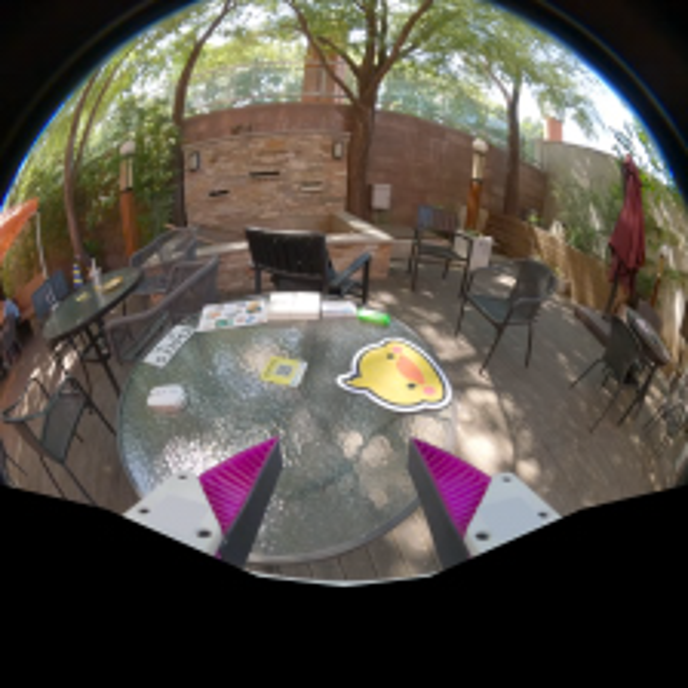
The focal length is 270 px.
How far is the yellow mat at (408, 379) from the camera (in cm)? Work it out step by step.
True span ≈ 24.1 cm
Edge pixels: (355, 355), (450, 399)
Span in the image = √((450 - 355)² + (399 - 355)²) = 105 px
Distance from the camera = focal length × true span / span in the image = 270 × 24.1 / 105 = 62.0 cm
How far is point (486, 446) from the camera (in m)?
1.213
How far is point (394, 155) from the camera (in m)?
3.871
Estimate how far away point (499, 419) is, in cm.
135.8
